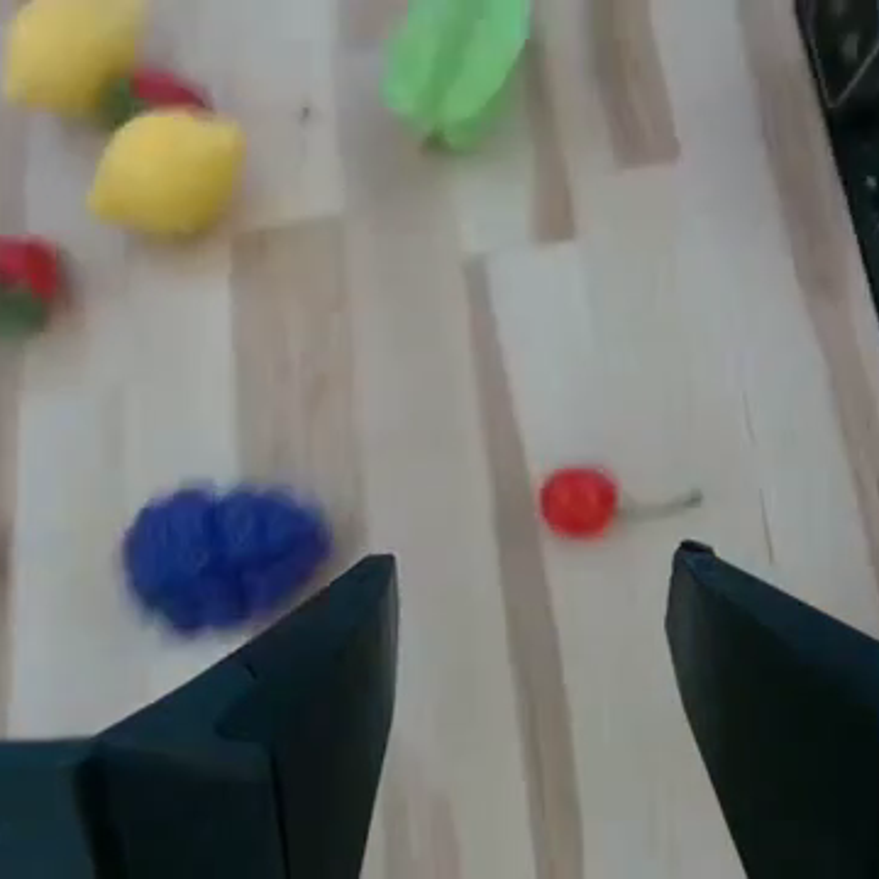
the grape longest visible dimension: 6.3 centimeters
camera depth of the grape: 24.0 centimeters
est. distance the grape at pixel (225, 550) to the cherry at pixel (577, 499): 11.0 centimeters
